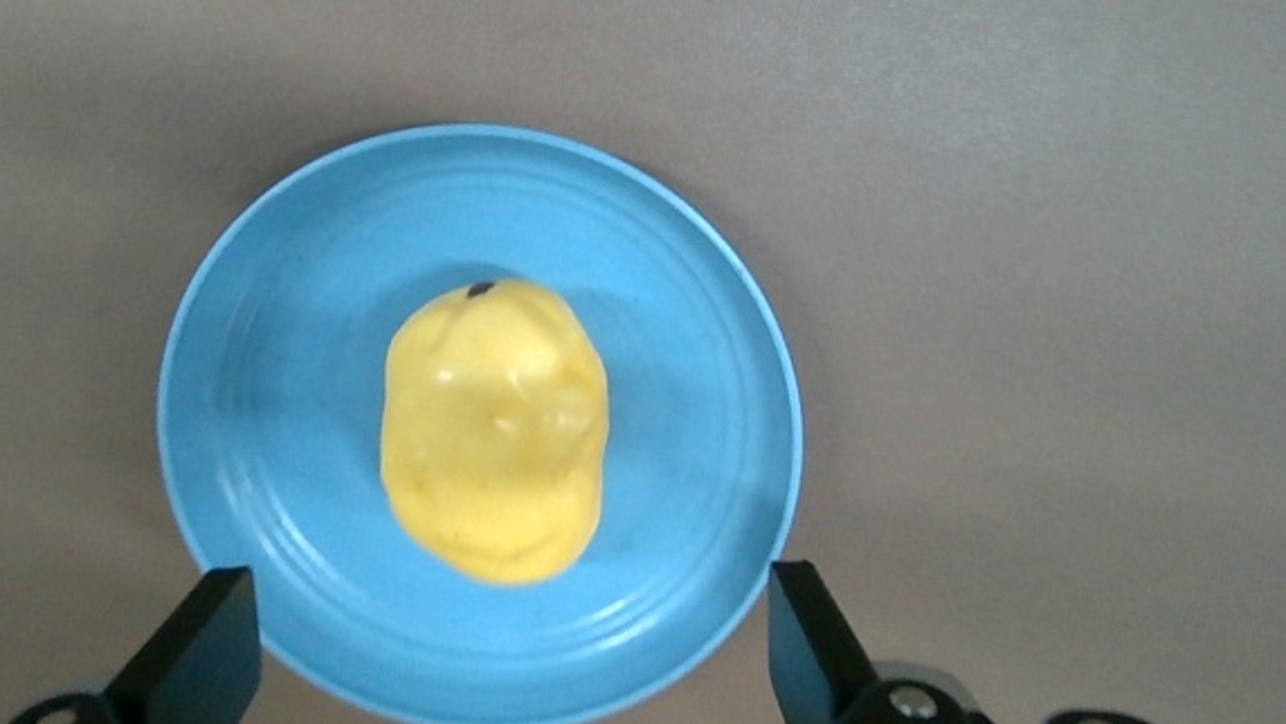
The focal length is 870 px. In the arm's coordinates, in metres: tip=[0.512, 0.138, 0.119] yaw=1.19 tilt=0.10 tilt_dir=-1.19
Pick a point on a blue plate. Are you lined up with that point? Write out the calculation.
Blue plate: pixel (252, 401)
Spot straight below the gripper: (547, 448)
Gap right in the image ≈ -0.098 m
Gap up in the image ≈ -0.003 m
Image right, in the arm's axes = (cos(yaw), sin(yaw)) = (cos(1.19), sin(1.19)) = (0.372, 0.928)
Image up, in the arm's axes = (-sin(yaw), cos(yaw)) = (-0.928, 0.372)
Move = gap right × image right + gap up × image up = -0.098 × (0.372, 0.928) + (-0.003) × (-0.928, 0.372) = (-0.034, -0.092) m
New position = tip + move = (0.512, 0.138) + (-0.034, -0.092) = (0.478, 0.046) m
Length of the move = √((-0.034)² + (-0.092)²) = 0.098 m
Lined up (within 0.02 m)? 0.098 ≥ 0.02, so no
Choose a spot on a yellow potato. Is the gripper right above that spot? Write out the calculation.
Yellow potato: pixel (491, 428)
Spot straight below the gripper: (547, 448)
Gap right in the image ≈ -0.014 m
Gap up in the image ≈ 0.006 m
Image right, in the arm's axes = (cos(yaw), sin(yaw)) = (cos(1.19), sin(1.19)) = (0.372, 0.928)
Image up, in the arm's axes = (-sin(yaw), cos(yaw)) = (-0.928, 0.372)
Move = gap right × image right + gap up × image up = -0.014 × (0.372, 0.928) + 0.006 × (-0.928, 0.372) = (-0.011, -0.011) m
New position = tip + move = (0.512, 0.138) + (-0.011, -0.011) = (0.501, 0.127) m
Length of the move = √((-0.011)² + (-0.011)²) = 0.016 m
Lined up (within 0.02 m)? 0.016 < 0.02, so yes
